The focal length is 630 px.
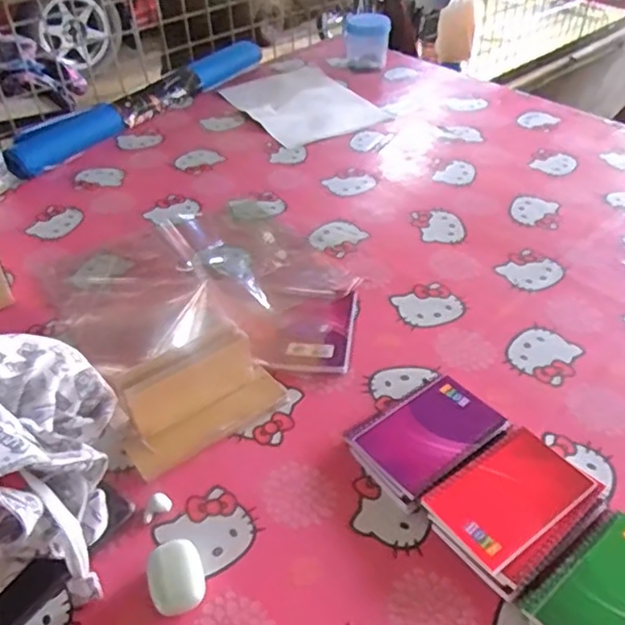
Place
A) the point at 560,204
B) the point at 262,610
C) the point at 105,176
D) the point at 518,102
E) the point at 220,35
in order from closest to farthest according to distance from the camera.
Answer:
the point at 262,610 → the point at 560,204 → the point at 105,176 → the point at 518,102 → the point at 220,35

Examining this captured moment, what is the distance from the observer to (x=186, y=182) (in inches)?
39.06

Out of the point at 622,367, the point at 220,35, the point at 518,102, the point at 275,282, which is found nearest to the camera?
the point at 622,367

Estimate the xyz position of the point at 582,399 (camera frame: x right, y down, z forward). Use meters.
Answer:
(0.277, 0.089, 0.646)

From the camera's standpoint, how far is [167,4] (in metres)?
1.218

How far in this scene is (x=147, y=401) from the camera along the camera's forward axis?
594 mm

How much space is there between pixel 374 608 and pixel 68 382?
33.4cm

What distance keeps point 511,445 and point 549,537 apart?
8.8 cm

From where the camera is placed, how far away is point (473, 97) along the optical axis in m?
1.199

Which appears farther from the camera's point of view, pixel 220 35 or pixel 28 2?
pixel 220 35

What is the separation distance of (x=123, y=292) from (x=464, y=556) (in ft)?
1.659

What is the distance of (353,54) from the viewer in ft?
4.346

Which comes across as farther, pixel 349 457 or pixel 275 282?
pixel 275 282

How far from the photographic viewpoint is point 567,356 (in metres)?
0.689

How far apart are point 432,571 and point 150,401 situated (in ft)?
0.959

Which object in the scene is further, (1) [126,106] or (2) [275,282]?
(1) [126,106]

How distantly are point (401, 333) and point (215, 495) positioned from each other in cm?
28.0

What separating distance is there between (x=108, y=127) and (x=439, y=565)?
908 millimetres

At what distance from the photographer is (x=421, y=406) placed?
61.7 centimetres

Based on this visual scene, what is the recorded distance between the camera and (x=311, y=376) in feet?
2.214

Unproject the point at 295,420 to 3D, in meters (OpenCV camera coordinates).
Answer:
(-0.017, 0.108, 0.635)

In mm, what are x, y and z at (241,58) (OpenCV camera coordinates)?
(-147, -524, 1292)

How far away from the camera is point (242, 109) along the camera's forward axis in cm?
117.5
